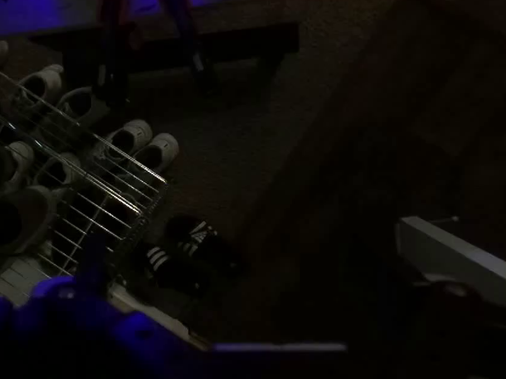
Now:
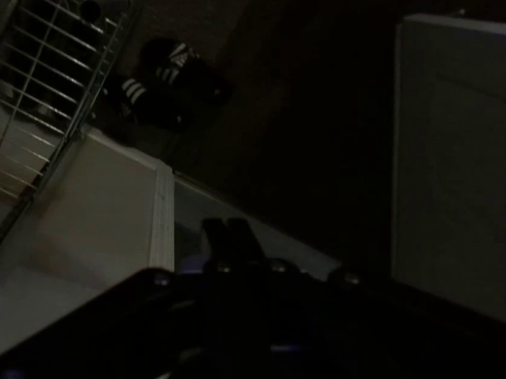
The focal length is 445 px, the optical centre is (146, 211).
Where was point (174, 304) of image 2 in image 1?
on the gripper
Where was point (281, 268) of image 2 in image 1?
on the gripper
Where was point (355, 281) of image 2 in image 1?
on the gripper
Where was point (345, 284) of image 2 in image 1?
on the gripper
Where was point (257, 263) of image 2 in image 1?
on the gripper
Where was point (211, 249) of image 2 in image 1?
on the gripper
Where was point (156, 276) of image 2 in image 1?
on the gripper
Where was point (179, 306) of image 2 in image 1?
on the gripper
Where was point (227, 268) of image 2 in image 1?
on the gripper
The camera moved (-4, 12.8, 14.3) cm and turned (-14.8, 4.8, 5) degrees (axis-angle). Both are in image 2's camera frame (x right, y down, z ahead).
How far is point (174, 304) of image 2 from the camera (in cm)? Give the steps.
Match in image 1: it moves with the camera, so can't triangulate
Depth ≈ 12.0 cm
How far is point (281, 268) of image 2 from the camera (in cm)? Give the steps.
Match in image 1: it moves with the camera, so can't triangulate
Depth ≈ 12.8 cm
